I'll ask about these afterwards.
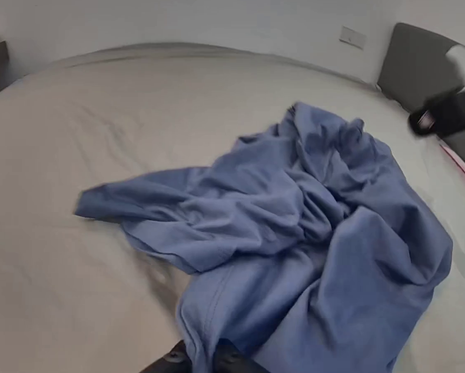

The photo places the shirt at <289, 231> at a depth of 19.2 cm.
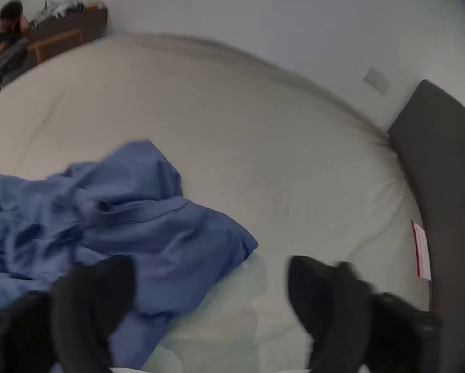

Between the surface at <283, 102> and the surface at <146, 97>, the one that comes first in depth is the surface at <146, 97>.
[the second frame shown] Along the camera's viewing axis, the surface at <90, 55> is 50.8 cm out.
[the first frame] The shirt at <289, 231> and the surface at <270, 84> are 60.1 cm apart.
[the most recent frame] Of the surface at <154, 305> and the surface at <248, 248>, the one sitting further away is the surface at <248, 248>.
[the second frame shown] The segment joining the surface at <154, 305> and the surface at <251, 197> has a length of 20.3 cm.
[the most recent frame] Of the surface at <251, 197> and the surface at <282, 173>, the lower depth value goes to the surface at <251, 197>.
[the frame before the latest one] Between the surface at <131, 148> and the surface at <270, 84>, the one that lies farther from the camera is the surface at <270, 84>.
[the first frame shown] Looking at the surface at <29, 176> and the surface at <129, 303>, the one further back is the surface at <29, 176>.
